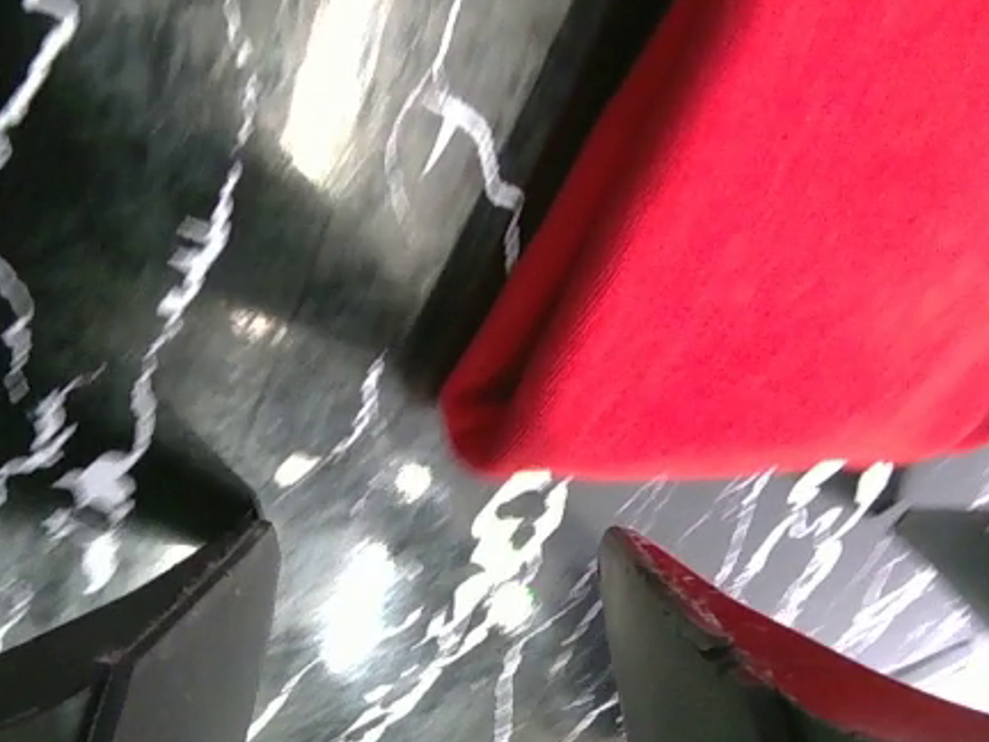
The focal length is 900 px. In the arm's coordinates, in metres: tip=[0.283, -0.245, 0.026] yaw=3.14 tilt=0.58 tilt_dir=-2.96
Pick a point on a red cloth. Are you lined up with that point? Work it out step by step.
Red cloth: at (868, 191)
Where the gripper would land: (379, 484)
Gap right in the image ≈ 0.091 m
Gap up in the image ≈ 0.040 m
Image right, in the arm's axes = (cos(yaw), sin(yaw)) = (cos(3.14), sin(3.14)) = (-1.000, 0.002)
Image up, in the arm's axes = (-sin(yaw), cos(yaw)) = (-0.002, -1.000)
Move = gap right × image right + gap up × image up = 0.091 × (-1.000, 0.002) + 0.040 × (-0.002, -1.000) = (-0.091, -0.040) m
Target = tip + move = (0.283, -0.245) + (-0.091, -0.040) = (0.192, -0.285) m
Distance to move = √((-0.091)² + (-0.040)²) = 0.099 m
Lined up (within 0.02 m)? 0.099 ≥ 0.02, so no
